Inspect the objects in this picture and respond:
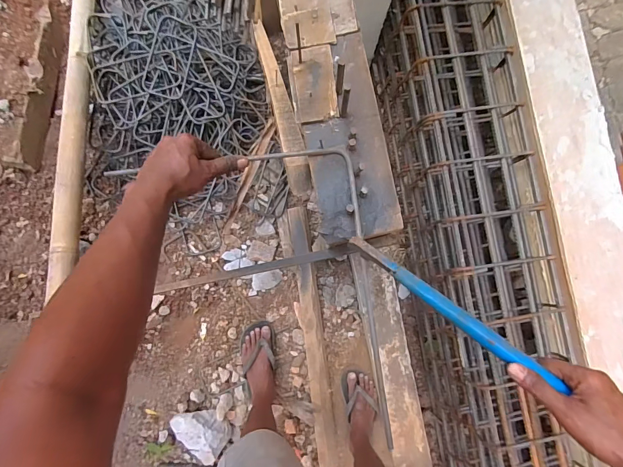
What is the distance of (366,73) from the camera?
1.874ft

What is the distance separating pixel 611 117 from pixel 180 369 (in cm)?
206.8

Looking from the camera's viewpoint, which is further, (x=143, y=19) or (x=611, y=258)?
(x=143, y=19)

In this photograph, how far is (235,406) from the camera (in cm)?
125.6

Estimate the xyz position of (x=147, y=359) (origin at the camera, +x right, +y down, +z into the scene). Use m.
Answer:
(-0.540, 0.416, 1.188)

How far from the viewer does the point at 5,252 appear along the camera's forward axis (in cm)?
109.8

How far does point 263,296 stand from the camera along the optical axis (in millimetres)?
1302

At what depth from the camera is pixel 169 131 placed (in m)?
1.213

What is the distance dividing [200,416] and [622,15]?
8.170 feet

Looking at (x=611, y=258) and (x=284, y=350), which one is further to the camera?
(x=284, y=350)

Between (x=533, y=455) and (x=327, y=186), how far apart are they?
80.4 centimetres

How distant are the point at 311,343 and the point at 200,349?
1.263 feet

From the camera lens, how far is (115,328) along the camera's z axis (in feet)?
0.983

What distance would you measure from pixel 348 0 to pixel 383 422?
4.127 ft

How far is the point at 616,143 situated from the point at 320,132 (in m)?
1.677

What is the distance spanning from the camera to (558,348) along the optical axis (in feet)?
3.067

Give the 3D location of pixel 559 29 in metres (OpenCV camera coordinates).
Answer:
(0.678, -0.558, 0.987)

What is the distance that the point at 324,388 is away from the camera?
1250 mm

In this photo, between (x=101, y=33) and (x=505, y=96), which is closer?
(x=505, y=96)

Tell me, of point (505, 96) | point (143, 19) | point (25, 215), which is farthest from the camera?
point (143, 19)

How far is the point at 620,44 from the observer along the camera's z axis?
1.657 metres

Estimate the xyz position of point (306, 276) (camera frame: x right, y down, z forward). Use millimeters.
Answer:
(-17, 151, 1271)

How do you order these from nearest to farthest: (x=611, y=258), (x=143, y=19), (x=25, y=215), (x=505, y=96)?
(x=611, y=258) → (x=505, y=96) → (x=25, y=215) → (x=143, y=19)
